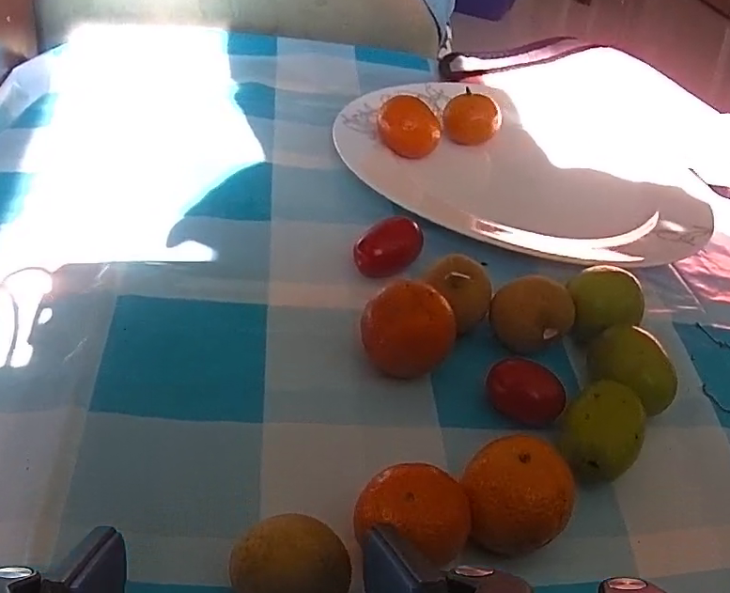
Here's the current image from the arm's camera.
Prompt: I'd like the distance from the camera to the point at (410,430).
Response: 21.8 cm.

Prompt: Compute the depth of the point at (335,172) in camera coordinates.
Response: 34.5 cm.

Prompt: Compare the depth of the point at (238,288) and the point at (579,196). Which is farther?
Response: The point at (579,196).

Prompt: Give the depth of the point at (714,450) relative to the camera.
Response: 22.7 cm.

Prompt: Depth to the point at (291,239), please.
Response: 29.3 cm.

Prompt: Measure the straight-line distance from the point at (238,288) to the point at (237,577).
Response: 12.9 cm.

